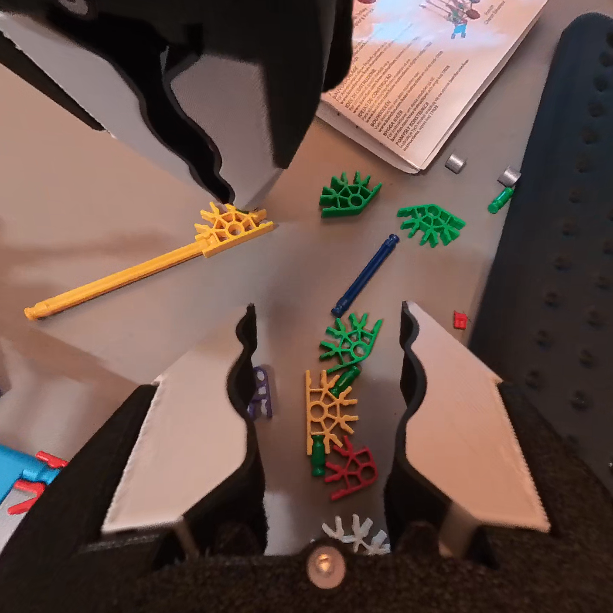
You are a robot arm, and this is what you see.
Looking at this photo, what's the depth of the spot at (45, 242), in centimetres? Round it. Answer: 18 centimetres
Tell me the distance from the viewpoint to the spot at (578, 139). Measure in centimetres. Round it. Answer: 20 centimetres
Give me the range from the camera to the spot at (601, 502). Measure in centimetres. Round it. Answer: 6 centimetres
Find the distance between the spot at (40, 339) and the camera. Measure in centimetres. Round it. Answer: 16 centimetres
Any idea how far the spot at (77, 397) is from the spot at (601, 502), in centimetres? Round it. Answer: 18 centimetres
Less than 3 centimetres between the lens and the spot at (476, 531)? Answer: no
